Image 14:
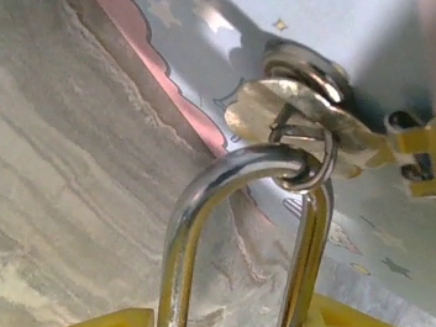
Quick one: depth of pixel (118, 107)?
Approximately 9.3 centimeters.
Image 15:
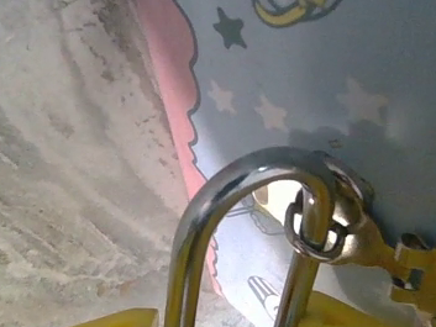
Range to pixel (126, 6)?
Maybe 8.3 centimeters.
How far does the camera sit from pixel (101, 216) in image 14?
I'd estimate 10.1 centimeters.
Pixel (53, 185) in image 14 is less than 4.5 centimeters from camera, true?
Nope.
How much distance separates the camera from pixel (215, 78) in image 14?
Depth: 7.1 centimeters.
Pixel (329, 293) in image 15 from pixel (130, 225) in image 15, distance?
They're about 4.8 centimeters apart.
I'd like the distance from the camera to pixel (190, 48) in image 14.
Around 6.8 centimeters.
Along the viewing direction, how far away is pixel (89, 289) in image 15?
11.3 centimeters.
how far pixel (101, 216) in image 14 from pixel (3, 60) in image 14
I get 3.9 centimeters.
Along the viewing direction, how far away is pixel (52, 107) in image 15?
8.2 centimeters, roughly.
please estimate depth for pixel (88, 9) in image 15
Depth: 7.8 centimeters.
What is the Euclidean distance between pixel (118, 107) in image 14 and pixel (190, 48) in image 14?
~3.0 centimeters
